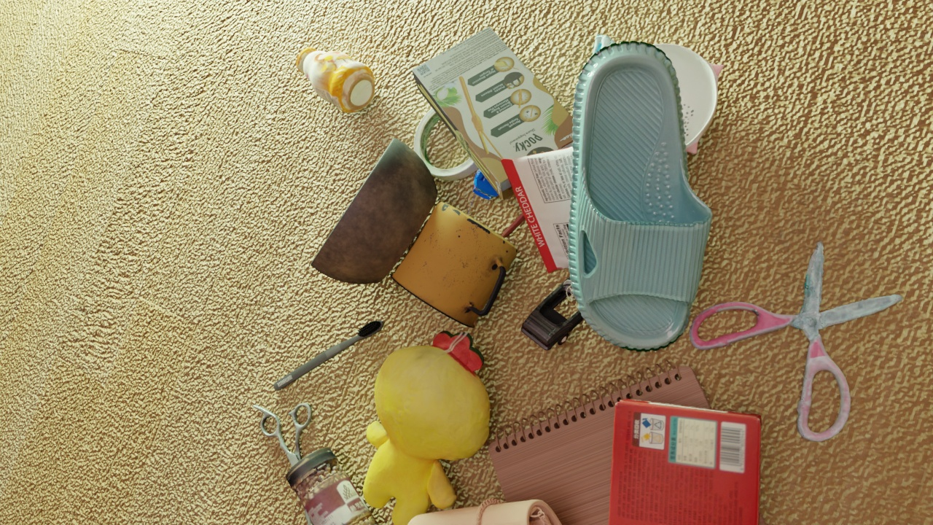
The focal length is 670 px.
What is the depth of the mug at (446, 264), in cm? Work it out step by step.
Opposite edges: (414, 241), (498, 294)
Real size across the line of sight: about 9.9 cm
Apparent size = sqrt((498 - 414)^2 + (294 - 241)^2) = 99 px
Depth = focal length * real size / apparent size = 670 * 9.9 / 99 = 67.0 cm
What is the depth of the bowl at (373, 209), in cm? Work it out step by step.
Opposite edges: (419, 156), (337, 280)
Real size across the line of sight: about 15.8 cm
Apparent size = sqrt((419 - 337)^2 + (280 - 156)^2) = 149 px
Depth = focal length * real size / apparent size = 670 * 15.8 / 149 = 71.0 cm
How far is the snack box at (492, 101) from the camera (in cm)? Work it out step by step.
Opposite edges: (416, 66), (508, 188)
Real size across the line of sight: about 16.2 cm
Apparent size = sqrt((508 - 416)^2 + (188 - 66)^2) = 153 px
Depth = focal length * real size / apparent size = 670 * 16.2 / 153 = 70.9 cm
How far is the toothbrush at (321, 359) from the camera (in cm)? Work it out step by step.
Opposite edges: (273, 389), (382, 321)
Real size across the line of sight: about 14.9 cm
Apparent size = sqrt((382 - 273)^2 + (389 - 321)^2) = 128 px
Depth = focal length * real size / apparent size = 670 * 14.9 / 128 = 78.0 cm
